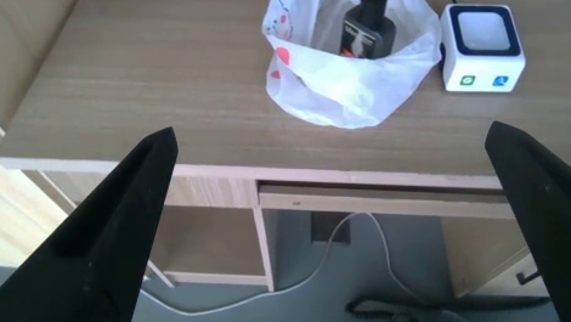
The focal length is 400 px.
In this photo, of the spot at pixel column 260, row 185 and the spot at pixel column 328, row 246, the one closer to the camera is the spot at pixel column 260, row 185.
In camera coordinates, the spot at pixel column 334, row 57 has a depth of 445 millimeters.
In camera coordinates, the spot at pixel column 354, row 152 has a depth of 495 millimeters.
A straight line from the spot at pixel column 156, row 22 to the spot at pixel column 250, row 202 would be 316 millimeters long.
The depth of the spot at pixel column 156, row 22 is 626 millimeters.
